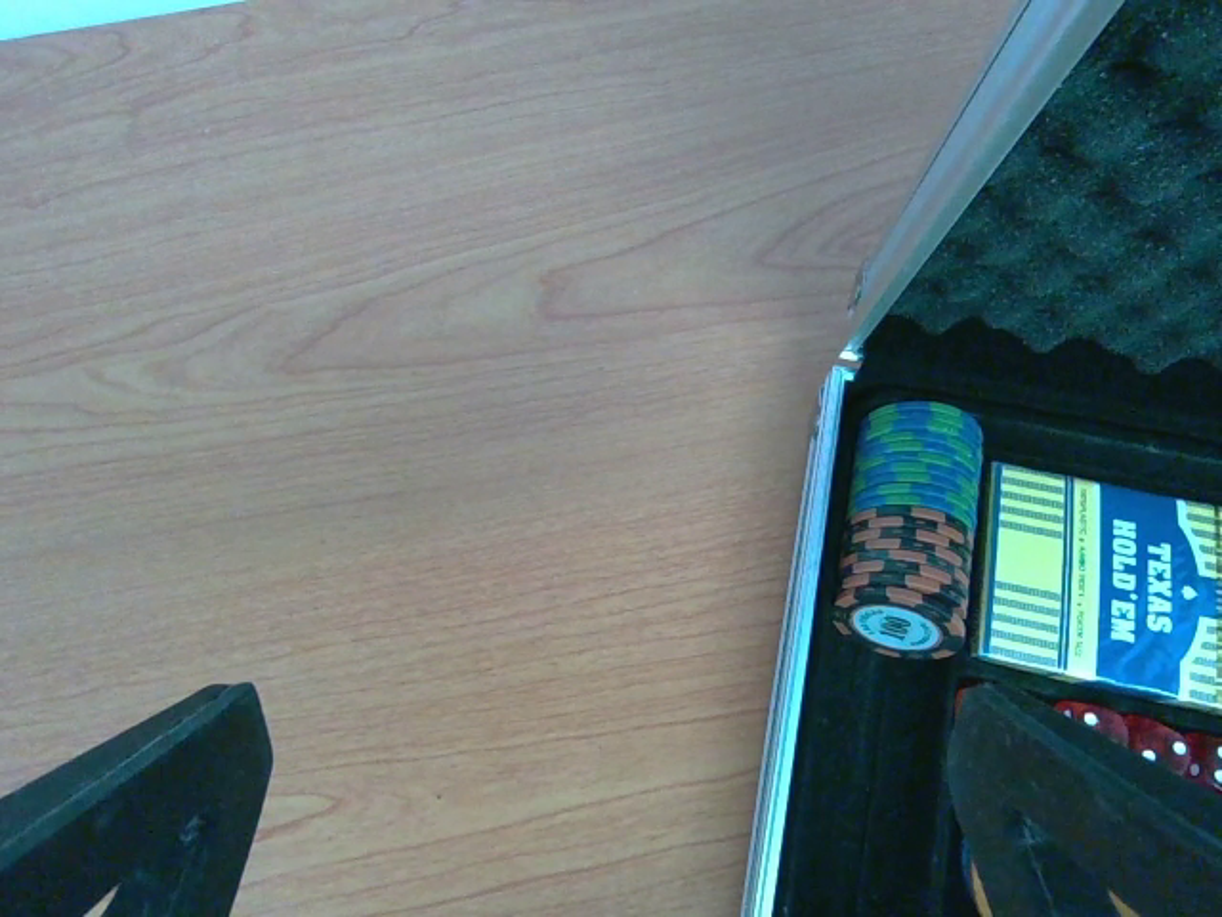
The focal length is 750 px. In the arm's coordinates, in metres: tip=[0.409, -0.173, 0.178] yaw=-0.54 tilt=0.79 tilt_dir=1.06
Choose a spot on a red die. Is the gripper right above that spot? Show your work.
Red die: pixel (1152, 740)
Going straight down, the gripper lands at: (622, 739)
Error right in the image: about 0.160 m
Error up in the image: about -0.002 m
Image right, in the arm's axes = (cos(yaw), sin(yaw)) = (cos(-0.54), sin(-0.54)) = (0.858, -0.514)
Image up, in the arm's axes = (-sin(yaw), cos(yaw)) = (0.514, 0.858)
Move = error right * image right + error up * image up = 0.160 * (0.858, -0.514) + (-0.002) * (0.514, 0.858) = (0.136, -0.084) m
Goal = tip + move = (0.409, -0.173) + (0.136, -0.084) = (0.545, -0.257) m
Length of the move = sqrt(0.136^2 + (-0.084)^2) = 0.160 m
Lined up (within 0.02 m)? 0.160 >= 0.02, so no
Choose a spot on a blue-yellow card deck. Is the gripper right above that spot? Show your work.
Blue-yellow card deck: pixel (1100, 572)
Going straight down, the gripper lands at: (622, 739)
Error right in the image: about 0.152 m
Error up in the image: about 0.048 m
Image right, in the arm's axes = (cos(yaw), sin(yaw)) = (cos(-0.54), sin(-0.54)) = (0.858, -0.514)
Image up, in the arm's axes = (-sin(yaw), cos(yaw)) = (0.514, 0.858)
Move = error right * image right + error up * image up = 0.152 * (0.858, -0.514) + 0.048 * (0.514, 0.858) = (0.155, -0.037) m
Goal = tip + move = (0.409, -0.173) + (0.155, -0.037) = (0.564, -0.210) m
Length of the move = sqrt(0.155^2 + (-0.037)^2) = 0.159 m
Lined up (within 0.02 m)? 0.159 >= 0.02, so no
